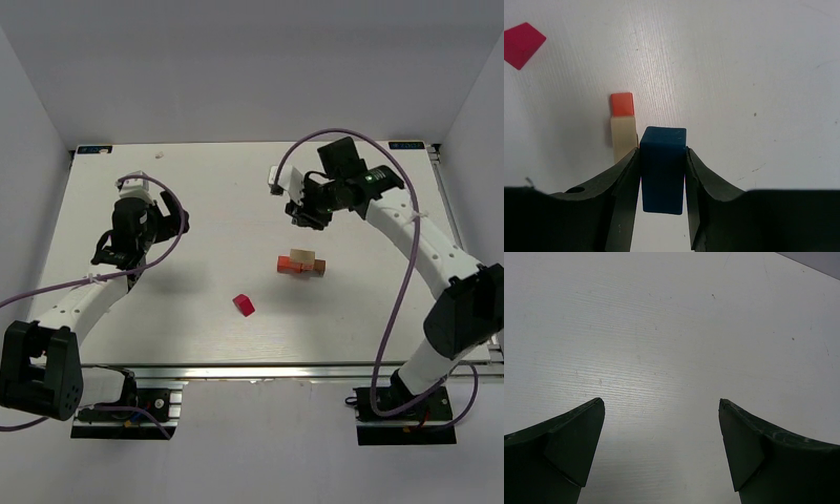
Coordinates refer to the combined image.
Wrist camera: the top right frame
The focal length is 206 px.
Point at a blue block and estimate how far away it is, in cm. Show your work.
Position in the image: (663, 173)
Edges: (661, 212), (663, 127)
Size in pixels = sqrt((663 - 661)**2 + (212 - 127)**2) = 85 px
Actual size ~ 6.5 cm
Distance from the camera = focal length * actual size / size in pixels = 206 * 6.5 / 85 = 15.8 cm
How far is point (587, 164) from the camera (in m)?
0.32
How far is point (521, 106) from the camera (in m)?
0.28
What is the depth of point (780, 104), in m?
0.39
